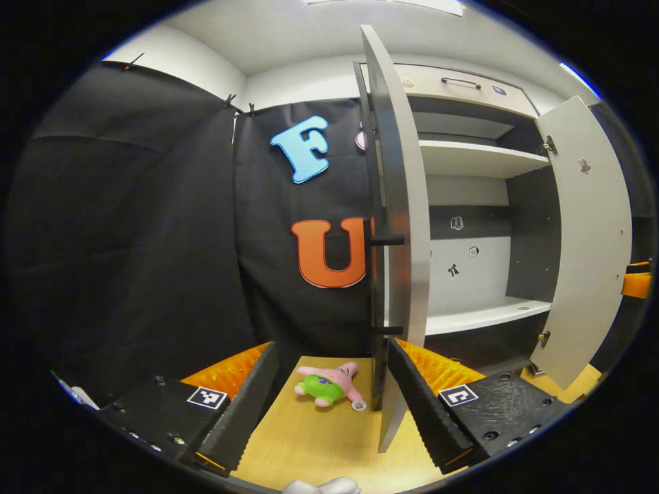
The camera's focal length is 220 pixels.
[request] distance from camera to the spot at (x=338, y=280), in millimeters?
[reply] roughly 876 mm
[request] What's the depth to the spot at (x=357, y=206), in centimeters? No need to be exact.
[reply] roughly 86 cm
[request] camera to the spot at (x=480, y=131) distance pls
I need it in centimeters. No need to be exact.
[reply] roughly 50 cm
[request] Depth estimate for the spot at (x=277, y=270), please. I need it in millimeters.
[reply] roughly 881 mm
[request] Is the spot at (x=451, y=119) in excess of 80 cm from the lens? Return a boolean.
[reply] false
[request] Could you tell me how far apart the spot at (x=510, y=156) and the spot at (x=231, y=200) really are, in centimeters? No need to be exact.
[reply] roughly 97 cm
